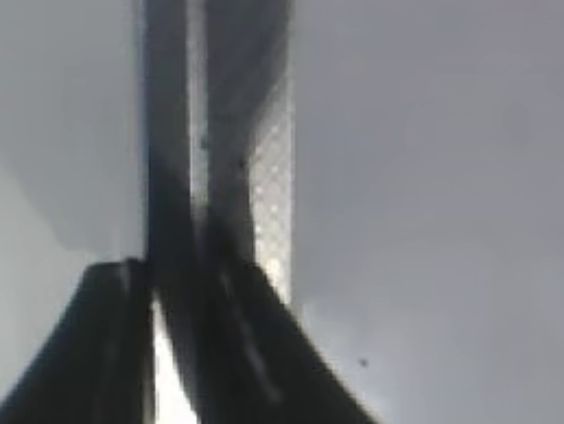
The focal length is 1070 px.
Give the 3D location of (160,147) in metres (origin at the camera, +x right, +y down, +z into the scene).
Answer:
(-0.014, -0.007, 0.126)

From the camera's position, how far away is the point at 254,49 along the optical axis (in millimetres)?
124

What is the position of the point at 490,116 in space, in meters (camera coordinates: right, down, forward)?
(0.025, -0.012, 0.134)

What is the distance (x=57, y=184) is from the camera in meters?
0.13

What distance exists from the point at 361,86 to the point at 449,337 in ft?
0.13

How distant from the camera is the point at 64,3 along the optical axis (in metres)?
0.12

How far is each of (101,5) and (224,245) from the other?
33mm

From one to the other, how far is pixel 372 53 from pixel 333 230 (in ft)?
0.08

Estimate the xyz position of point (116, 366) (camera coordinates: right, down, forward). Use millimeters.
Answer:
(-14, 13, 94)

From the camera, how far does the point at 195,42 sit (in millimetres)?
122

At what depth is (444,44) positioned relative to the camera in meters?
0.13

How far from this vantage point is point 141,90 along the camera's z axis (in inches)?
4.93

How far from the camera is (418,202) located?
13.8 cm

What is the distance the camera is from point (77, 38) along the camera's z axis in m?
0.12

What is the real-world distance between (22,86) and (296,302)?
0.05 meters

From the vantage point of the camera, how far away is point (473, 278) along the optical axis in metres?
0.14

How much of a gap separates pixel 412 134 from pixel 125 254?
0.125 feet
